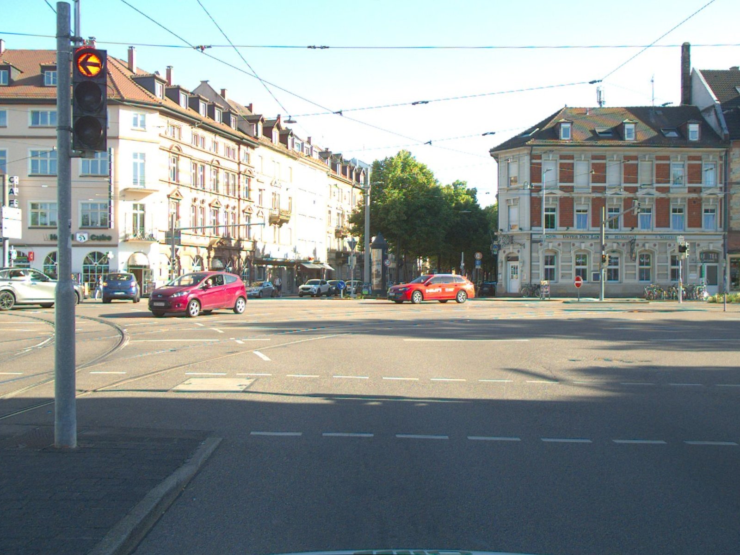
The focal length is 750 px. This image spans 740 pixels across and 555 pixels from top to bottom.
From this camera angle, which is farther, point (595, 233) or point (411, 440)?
point (595, 233)

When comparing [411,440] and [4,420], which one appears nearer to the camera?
[411,440]

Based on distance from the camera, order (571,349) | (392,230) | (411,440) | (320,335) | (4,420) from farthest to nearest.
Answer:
(392,230) > (320,335) > (571,349) > (4,420) > (411,440)

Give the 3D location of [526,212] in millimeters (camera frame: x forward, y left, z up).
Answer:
(57844, -12133, 4810)

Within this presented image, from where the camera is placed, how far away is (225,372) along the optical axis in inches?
424

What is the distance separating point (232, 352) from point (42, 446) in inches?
295

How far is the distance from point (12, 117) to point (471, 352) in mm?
53394

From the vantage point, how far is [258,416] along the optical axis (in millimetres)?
7788

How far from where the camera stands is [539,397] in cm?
924

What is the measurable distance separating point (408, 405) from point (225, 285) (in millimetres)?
18865

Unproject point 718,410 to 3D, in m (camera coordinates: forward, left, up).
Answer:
(8.68, -4.05, -1.48)

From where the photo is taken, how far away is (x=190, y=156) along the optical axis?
64.4m

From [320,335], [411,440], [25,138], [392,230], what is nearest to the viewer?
[411,440]

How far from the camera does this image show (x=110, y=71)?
6.18 metres

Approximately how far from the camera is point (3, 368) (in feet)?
37.0

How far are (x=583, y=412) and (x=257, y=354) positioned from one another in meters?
6.45

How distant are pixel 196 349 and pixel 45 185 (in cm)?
4872

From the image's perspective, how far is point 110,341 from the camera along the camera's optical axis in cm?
1600

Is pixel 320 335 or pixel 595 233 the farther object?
pixel 595 233

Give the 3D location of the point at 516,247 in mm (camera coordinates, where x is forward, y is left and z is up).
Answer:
(58392, -11489, 2273)

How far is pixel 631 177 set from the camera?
2283 inches

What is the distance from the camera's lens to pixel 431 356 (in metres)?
13.6

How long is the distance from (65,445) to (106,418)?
54.8 inches
